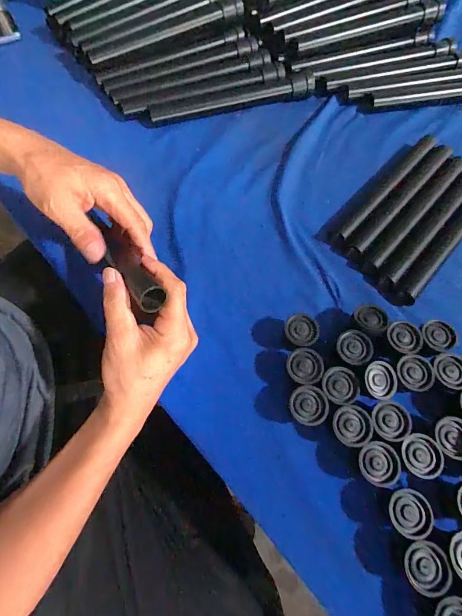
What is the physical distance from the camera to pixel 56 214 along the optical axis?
0.29 m

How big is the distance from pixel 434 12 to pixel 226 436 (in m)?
0.69

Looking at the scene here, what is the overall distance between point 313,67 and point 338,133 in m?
0.12

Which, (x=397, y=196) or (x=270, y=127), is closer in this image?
(x=397, y=196)

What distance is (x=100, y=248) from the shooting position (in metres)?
0.29

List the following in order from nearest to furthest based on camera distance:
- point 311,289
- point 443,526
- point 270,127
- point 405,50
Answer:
1. point 443,526
2. point 311,289
3. point 270,127
4. point 405,50

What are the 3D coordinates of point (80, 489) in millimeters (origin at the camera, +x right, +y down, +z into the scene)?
(-124, 149, 271)

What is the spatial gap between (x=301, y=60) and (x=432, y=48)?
0.21 m

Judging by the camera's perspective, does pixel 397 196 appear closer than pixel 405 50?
Yes

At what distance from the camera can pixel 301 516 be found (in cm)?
28.8

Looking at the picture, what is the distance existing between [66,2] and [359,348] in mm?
653

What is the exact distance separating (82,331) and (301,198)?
338 millimetres

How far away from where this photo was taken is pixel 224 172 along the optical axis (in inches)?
17.71

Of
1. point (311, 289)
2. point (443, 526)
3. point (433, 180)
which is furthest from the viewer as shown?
point (433, 180)

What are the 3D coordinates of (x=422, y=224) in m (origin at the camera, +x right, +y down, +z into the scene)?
(0.232, -0.102, 0.402)

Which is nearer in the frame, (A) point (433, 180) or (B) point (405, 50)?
(A) point (433, 180)

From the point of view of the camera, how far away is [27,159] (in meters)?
0.28

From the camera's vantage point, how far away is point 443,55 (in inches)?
20.18

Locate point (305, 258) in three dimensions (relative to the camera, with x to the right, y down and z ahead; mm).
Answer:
(91, -61, 404)

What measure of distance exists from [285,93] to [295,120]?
0.159ft

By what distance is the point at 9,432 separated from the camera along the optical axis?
328mm

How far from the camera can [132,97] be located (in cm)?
46.9

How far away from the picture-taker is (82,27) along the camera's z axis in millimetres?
491
